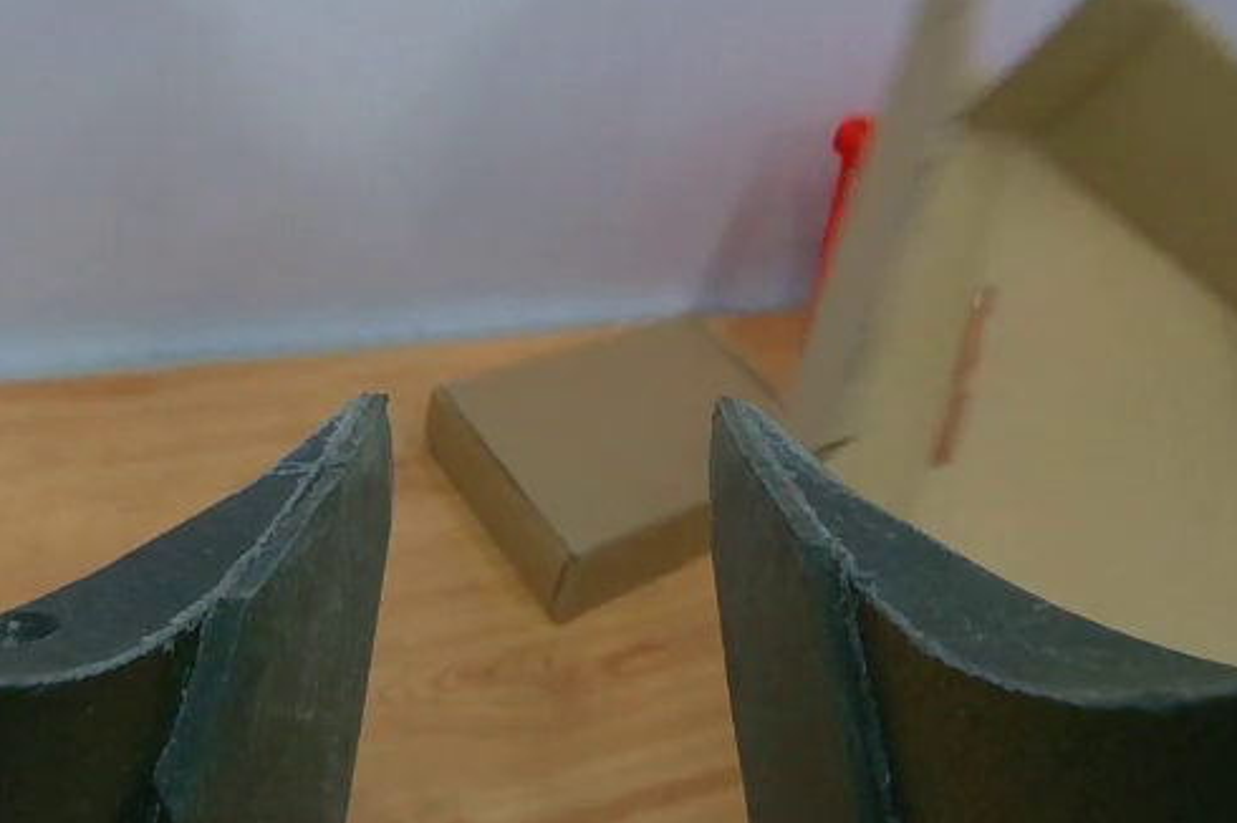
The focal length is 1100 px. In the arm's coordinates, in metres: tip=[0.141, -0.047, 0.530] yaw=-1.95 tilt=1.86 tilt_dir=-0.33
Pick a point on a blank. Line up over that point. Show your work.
Blank: at (1134, 402)
Where the gripper would land: below the picture
Gap right in the picture ≈ 0.188 m
Gap up in the picture ≈ 0.131 m
Picture right, in the arm's axes = (cos(yaw), sin(yaw)) = (cos(-1.95), sin(-1.95)) = (-0.370, -0.929)
Picture up, in the arm's axes = (-sin(yaw), cos(yaw)) = (0.929, -0.370)
Move = gap right × picture right + gap up × picture up = 0.188 × (-0.370, -0.929) + 0.131 × (0.929, -0.370) = (0.052, -0.223) m
New position = tip + move = (0.141, -0.047) + (0.052, -0.223) = (0.193, -0.270) m
Length of the move = √(0.052² + (-0.223)²) = 0.229 m
Already lined up (within 0.02 m)? 0.229 ≥ 0.02, so no
